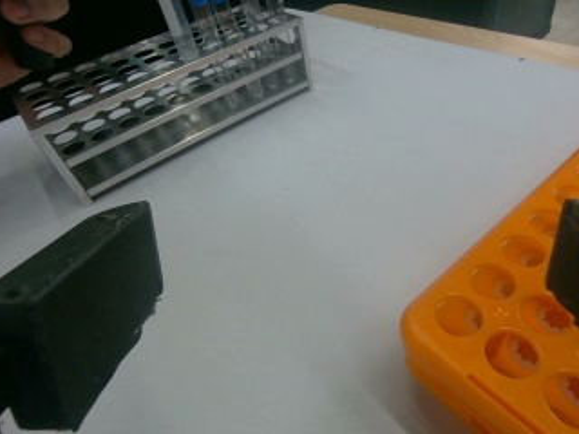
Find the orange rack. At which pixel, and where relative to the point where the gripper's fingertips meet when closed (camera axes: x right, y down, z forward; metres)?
[529,299], offset (0.074, 0.026, 0.034)

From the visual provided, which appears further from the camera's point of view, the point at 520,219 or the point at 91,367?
the point at 520,219

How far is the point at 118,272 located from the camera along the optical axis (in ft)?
0.245

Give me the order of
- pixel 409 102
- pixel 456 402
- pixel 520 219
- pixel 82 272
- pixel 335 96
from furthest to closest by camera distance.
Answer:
pixel 335 96
pixel 409 102
pixel 520 219
pixel 456 402
pixel 82 272

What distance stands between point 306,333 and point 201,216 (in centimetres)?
13.2

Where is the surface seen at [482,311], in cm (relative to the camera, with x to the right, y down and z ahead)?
(7.4, 3.7, 14.5)

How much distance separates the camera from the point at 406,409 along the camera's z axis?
0.563 feet

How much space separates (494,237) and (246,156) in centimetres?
22.6

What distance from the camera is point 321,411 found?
0.180 meters

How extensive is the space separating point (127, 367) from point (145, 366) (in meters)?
0.010

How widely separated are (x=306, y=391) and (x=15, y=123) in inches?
19.18

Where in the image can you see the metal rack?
(151,100)

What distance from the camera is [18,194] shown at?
1.225 feet

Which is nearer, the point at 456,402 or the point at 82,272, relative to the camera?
the point at 82,272

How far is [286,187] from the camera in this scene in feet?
0.998

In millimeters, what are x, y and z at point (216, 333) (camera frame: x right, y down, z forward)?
(-40, 65, 223)

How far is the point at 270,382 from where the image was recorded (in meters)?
0.196

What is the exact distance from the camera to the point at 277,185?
1.009ft

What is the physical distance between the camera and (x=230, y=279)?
0.250m
